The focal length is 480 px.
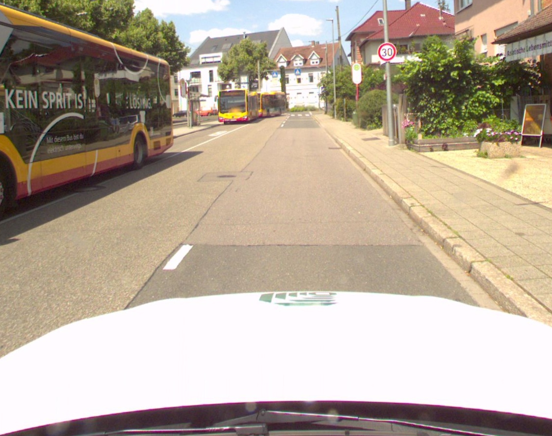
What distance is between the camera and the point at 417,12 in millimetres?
45435

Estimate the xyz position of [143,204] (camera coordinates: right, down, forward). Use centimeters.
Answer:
(-222, -26, 819)

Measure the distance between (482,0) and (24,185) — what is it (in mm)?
17891

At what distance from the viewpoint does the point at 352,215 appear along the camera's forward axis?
6910 millimetres

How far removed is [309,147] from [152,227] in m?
12.0

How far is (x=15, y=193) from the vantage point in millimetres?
7595

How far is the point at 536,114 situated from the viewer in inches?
493

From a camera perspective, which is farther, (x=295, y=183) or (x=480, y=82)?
(x=480, y=82)

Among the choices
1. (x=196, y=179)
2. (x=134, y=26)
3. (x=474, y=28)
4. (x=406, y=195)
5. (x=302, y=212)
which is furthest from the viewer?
(x=134, y=26)

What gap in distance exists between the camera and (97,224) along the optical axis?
695 cm

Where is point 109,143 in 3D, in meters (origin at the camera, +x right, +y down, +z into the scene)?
(-3.76, -1.66, 10.77)

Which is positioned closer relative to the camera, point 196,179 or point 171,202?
point 171,202

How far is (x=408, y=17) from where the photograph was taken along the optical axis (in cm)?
4508

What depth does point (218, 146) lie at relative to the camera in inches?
765

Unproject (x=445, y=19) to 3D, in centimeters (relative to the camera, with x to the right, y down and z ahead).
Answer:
(1711, -1941, 4444)

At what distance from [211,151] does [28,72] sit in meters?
7.69

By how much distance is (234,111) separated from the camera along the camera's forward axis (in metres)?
39.5

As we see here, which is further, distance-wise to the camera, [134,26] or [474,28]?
[134,26]

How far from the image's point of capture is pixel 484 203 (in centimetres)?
678

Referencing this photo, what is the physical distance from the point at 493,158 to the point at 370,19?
42.8 meters

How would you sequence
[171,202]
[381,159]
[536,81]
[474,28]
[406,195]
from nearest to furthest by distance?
[406,195] < [171,202] < [381,159] < [536,81] < [474,28]

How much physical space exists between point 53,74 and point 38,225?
457 centimetres

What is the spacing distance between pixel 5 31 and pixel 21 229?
292cm
